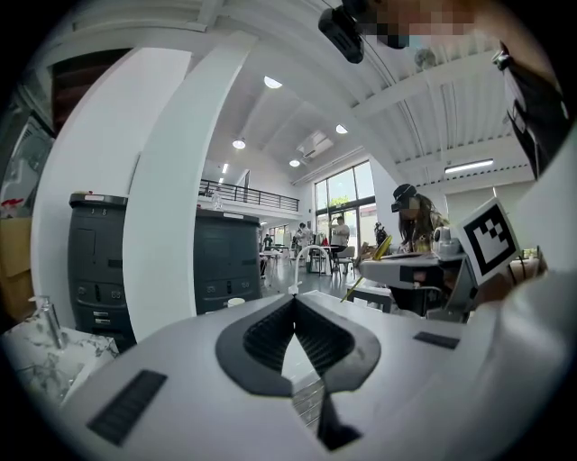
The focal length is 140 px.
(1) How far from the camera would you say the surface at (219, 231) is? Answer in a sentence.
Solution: Along the camera's viewing axis, the surface at (219, 231) is 0.78 meters out.
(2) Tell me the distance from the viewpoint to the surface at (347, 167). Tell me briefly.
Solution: The surface at (347, 167) is at a depth of 5.64 meters.
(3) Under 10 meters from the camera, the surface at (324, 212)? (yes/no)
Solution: yes
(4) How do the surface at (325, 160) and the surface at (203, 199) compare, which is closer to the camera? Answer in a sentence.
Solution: Comparing the surface at (325, 160) and the surface at (203, 199), the smaller distance from the camera belongs to the surface at (203, 199).
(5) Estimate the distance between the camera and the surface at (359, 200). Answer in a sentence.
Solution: The camera is separated from the surface at (359, 200) by 5.21 meters.
